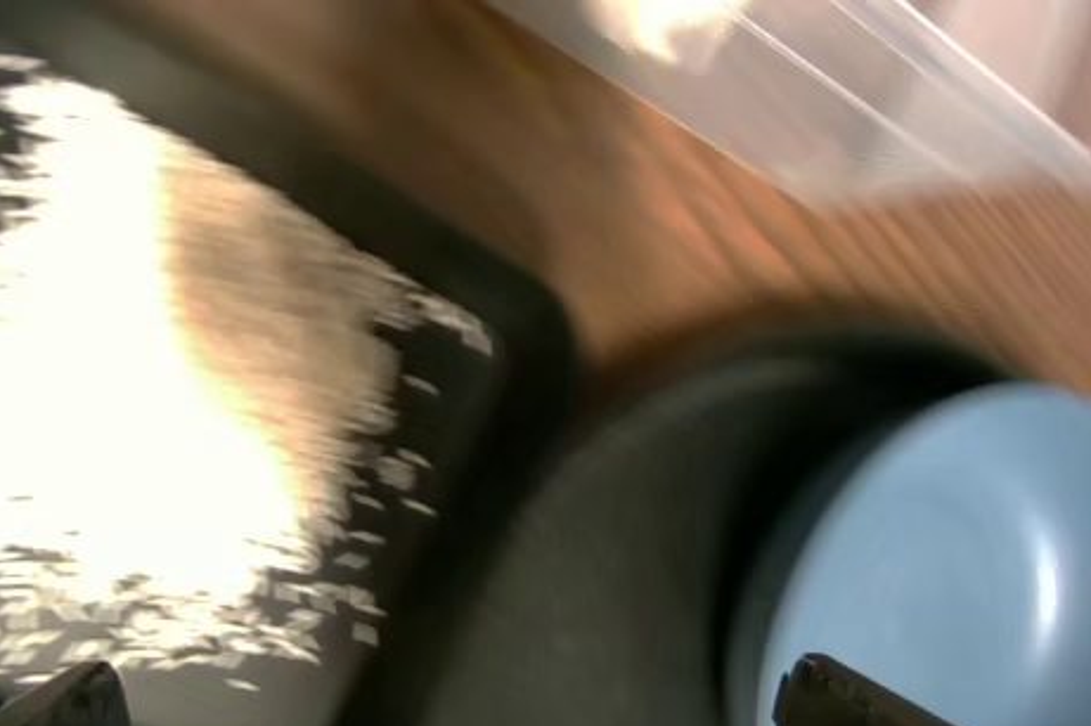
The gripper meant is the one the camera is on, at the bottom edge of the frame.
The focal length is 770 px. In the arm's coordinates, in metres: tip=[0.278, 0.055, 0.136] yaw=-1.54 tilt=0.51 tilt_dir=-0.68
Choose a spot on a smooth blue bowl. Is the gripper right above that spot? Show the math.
Smooth blue bowl: at (988, 580)
Spot straight below the gripper: (286, 504)
Offset right in the picture ≈ 0.297 m
Offset up in the picture ≈ -0.049 m
Picture right, in the arm's axes = (cos(yaw), sin(yaw)) = (cos(-1.54), sin(-1.54)) = (0.031, -1.000)
Picture up, in the arm's axes = (-sin(yaw), cos(yaw)) = (1.000, 0.031)
Move = offset right × picture right + offset up × picture up = 0.297 × (0.031, -1.000) + (-0.049) × (1.000, 0.031) = (-0.040, -0.299) m
New position = tip + move = (0.278, 0.055) + (-0.040, -0.299) = (0.238, -0.244) m
Length of the move = √((-0.040)² + (-0.299)²) = 0.302 m
Lined up (within 0.02 m)? 0.302 ≥ 0.02, so no
